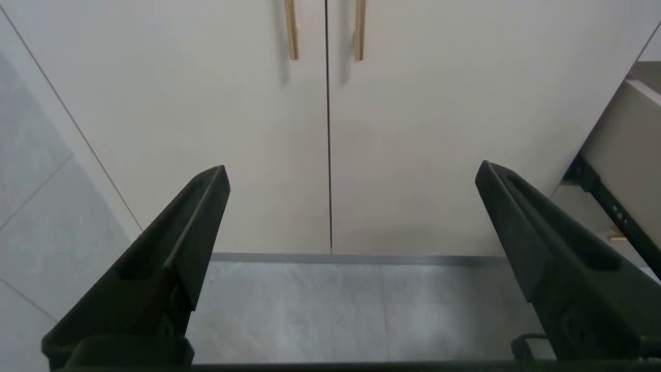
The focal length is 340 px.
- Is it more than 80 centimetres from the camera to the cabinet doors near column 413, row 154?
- no
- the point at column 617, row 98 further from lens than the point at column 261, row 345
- no
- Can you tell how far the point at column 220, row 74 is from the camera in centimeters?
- 45 centimetres
